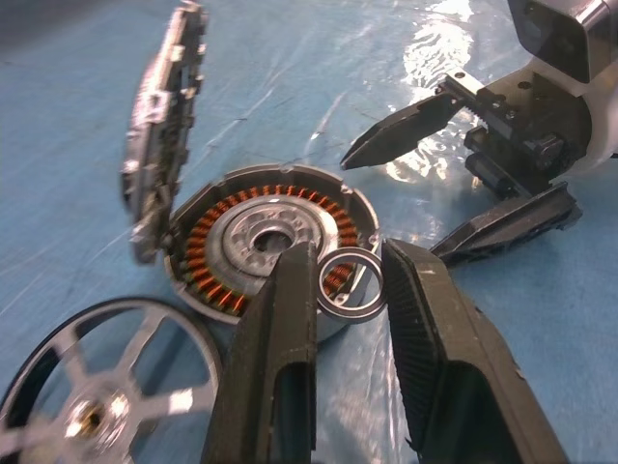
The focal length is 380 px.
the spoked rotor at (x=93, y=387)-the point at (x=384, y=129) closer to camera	spoked rotor at (x=93, y=387)
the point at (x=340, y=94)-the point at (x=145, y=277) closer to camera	point at (x=145, y=277)
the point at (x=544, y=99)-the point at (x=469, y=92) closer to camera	point at (x=544, y=99)
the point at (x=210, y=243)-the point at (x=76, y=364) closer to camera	point at (x=76, y=364)
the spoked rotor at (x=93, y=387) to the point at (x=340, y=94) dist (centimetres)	27.4
